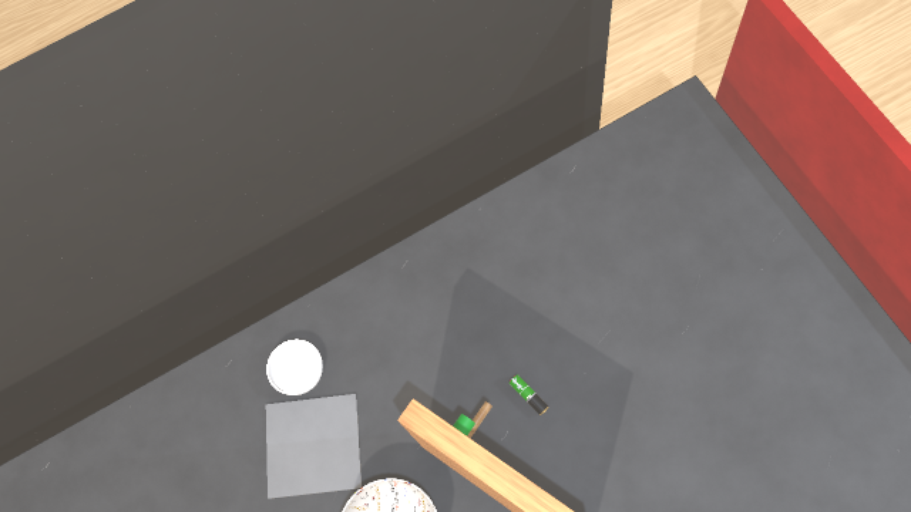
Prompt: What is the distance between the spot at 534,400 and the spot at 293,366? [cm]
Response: 28.4 cm

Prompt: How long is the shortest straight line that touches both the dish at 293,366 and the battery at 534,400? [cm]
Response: 21.7 cm

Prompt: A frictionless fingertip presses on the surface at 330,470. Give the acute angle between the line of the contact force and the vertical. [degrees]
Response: 0 degrees

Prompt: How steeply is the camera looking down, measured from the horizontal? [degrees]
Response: 69 degrees

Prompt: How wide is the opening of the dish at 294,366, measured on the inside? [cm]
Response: 6.2 cm

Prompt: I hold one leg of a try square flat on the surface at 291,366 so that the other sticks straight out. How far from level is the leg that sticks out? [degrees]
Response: 90 degrees

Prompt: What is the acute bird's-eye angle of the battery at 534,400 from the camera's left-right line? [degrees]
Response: 48 degrees

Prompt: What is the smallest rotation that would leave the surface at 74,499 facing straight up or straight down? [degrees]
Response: 0 degrees

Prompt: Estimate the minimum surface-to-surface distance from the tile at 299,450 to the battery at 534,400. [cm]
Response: 17.7 cm

